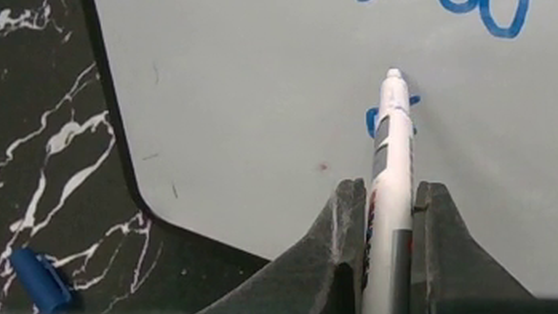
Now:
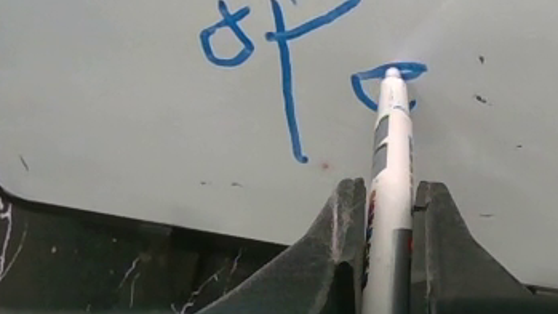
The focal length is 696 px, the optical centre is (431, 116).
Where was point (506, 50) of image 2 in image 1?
out of view
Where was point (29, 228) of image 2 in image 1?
[164, 247]
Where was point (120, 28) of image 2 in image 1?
[294, 94]
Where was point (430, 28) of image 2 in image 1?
out of view
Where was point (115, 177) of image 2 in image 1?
[257, 220]
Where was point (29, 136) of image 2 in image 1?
[185, 171]
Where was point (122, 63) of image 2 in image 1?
[288, 124]
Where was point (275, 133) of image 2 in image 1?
hidden
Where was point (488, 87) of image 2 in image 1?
out of view
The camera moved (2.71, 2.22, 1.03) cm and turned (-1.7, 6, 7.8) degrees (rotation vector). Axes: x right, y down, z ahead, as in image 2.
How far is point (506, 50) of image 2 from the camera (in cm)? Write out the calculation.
Same point in image 1: out of view, so can't triangulate
Depth by eye ≈ 19.8 cm
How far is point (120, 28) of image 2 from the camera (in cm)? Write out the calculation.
Same point in image 1: (294, 94)
Lens distortion: small
With the camera's turn undone = (294, 94) rotated by (1.7, -6, -7.8) degrees = (213, 97)
Disparity in x = 213 - 120 = 93 px
Pixels from centre = 213 - 431 = -218 px
Depth = (focal length * move right - pixels from centre * move ahead) / disparity = (696 * 2.71 - (-218) * 1.03) / 93 = (1886.16 - (-224.54)) / 93 = 2110.7 / 93 = 22.7 cm
